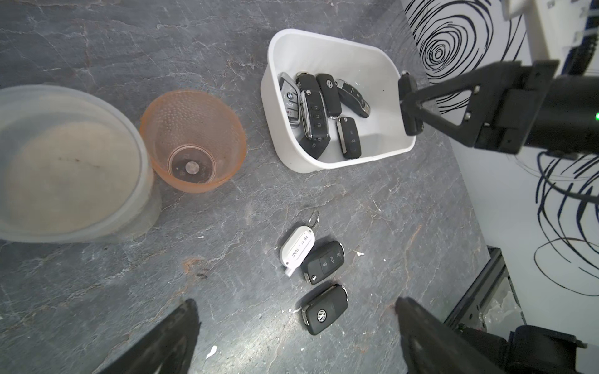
> After a quarter turn clockwise of the image, which of the white tag fob or the orange cup lies closer to the right edge?
the orange cup
> Suppose the black button key @ x=324, y=262 is rotated so it points at the orange cup. Does it then point right or left in the camera's view?
left
> If a flashlight at the orange cup were aimed straight at the white tag fob, which way across the photo would its beam point, right or left?
right
> Suppose the wrist-camera picture is spun 180 degrees. Of the black button key @ x=324, y=262 or the orange cup, which ends up closer to the image's top?
the black button key
> If this photo were rotated 90 degrees counterclockwise, would the larger translucent container @ x=64, y=162 end up nearer the top or bottom?
bottom
